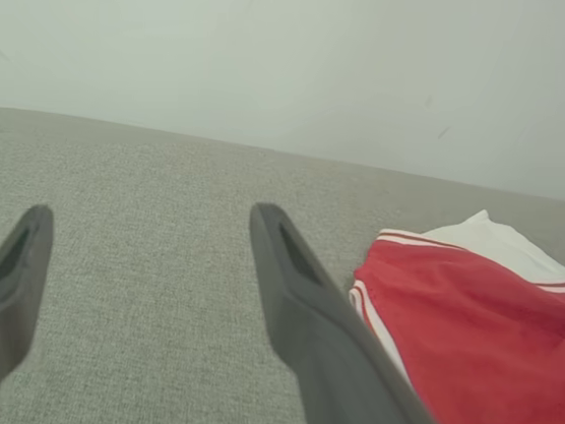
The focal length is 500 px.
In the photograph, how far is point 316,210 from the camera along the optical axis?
1.282 feet

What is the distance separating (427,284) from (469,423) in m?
0.084

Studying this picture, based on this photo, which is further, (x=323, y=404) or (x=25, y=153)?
(x=25, y=153)

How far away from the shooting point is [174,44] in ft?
1.948

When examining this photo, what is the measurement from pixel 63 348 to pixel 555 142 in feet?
2.222

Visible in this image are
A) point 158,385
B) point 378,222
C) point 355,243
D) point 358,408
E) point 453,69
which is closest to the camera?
point 358,408

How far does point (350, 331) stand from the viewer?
0.081m

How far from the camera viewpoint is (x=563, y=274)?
391 mm

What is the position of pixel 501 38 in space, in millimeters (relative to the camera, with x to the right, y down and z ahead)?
(247, -203, 643)

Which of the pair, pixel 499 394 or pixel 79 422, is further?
pixel 499 394

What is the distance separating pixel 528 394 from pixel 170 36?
1.666 feet

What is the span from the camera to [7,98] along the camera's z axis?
0.594m

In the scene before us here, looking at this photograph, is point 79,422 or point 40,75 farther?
point 40,75

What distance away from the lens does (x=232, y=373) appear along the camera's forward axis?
0.239 m

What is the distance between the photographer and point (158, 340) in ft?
0.792

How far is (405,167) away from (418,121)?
63 millimetres

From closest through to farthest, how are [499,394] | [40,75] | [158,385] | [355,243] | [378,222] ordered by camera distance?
[158,385] → [499,394] → [355,243] → [378,222] → [40,75]

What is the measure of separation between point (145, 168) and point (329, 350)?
0.334 meters

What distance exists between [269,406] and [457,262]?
0.153 metres

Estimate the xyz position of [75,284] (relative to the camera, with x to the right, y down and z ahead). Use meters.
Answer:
(-0.113, 0.041, 0.255)

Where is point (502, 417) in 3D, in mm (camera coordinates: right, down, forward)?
(97, 94, 255)

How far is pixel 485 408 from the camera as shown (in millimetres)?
257

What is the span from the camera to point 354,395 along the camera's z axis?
73 millimetres
